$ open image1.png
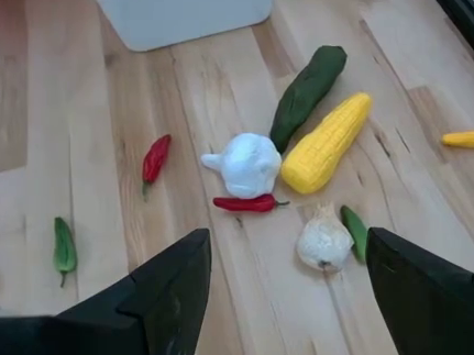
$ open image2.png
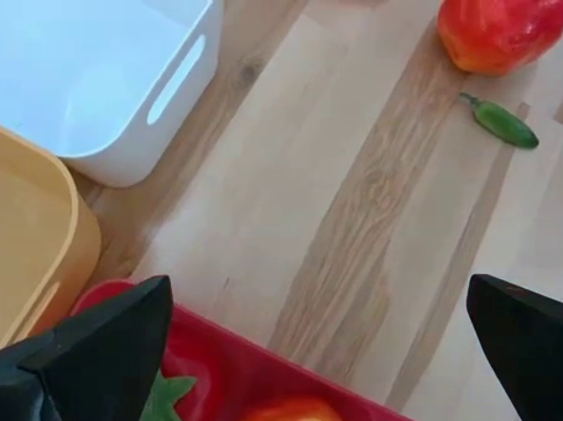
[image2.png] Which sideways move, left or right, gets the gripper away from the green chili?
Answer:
left
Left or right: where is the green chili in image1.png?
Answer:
left
